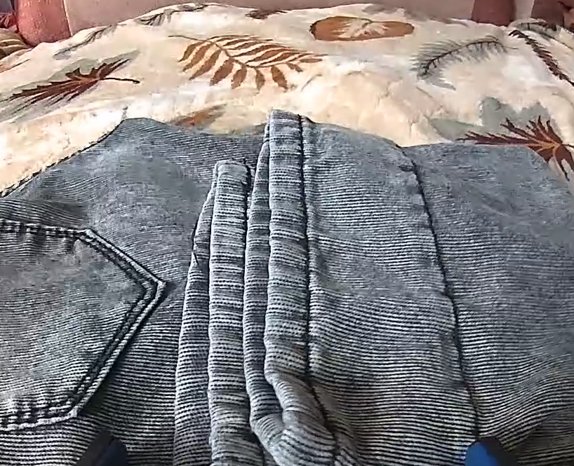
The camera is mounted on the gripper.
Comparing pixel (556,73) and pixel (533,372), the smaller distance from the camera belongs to pixel (533,372).
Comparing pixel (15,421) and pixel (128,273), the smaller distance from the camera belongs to pixel (15,421).
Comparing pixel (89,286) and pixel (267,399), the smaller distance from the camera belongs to pixel (267,399).
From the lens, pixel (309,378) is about 119 mm away.
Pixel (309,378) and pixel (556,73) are 518 mm apart.
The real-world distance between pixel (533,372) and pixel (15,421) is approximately 169 mm.
